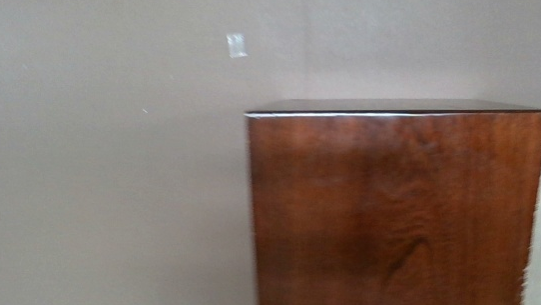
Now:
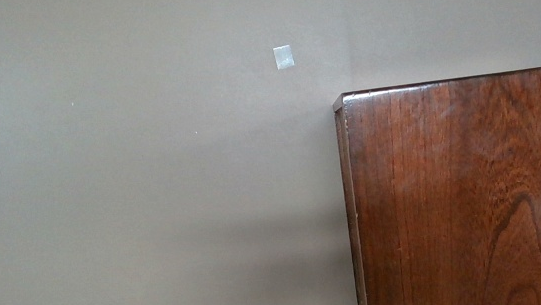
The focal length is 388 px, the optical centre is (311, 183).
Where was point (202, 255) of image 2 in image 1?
[144, 230]
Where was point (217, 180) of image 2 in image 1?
[162, 161]
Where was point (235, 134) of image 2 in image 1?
[182, 118]
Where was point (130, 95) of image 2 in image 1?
[81, 65]
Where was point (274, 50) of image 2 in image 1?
[227, 37]
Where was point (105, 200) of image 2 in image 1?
[55, 166]
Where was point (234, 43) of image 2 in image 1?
[187, 24]
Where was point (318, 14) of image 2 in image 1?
[276, 3]
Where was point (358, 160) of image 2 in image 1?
[257, 181]
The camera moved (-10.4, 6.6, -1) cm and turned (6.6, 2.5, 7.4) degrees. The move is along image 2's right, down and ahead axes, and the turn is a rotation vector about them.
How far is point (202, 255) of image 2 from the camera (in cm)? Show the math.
Match in image 1: (144, 230)
Lens distortion: small
With the camera's turn undone = (144, 230) rotated by (-6.6, -2.5, -7.4) degrees = (130, 301)
Parallax in x = 130 - 202 = -72 px
Pixels from centre = 130 - 311 = -181 px
Depth = (focal length × move right - pixels from centre × move ahead) / parallax = (388 × (-10.4) - (-181) × (-1)) / (-72) = (-4035.2 - 181) / (-72) = -4216.2 / (-72) = 58.6 cm
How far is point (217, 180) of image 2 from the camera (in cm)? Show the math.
Match in image 1: (162, 161)
Lens distortion: small
With the camera's turn undone = (162, 161) rotated by (-6.6, -2.5, -7.4) degrees = (143, 227)
Parallax in x = 143 - 217 = -74 px
Pixels from centre = 143 - 311 = -168 px
Depth = (focal length × move right - pixels from centre × move ahead) / parallax = (388 × (-10.4) - (-168) × (-1)) / (-74) = (-4035.2 - 168) / (-74) = -4203.2 / (-74) = 56.8 cm
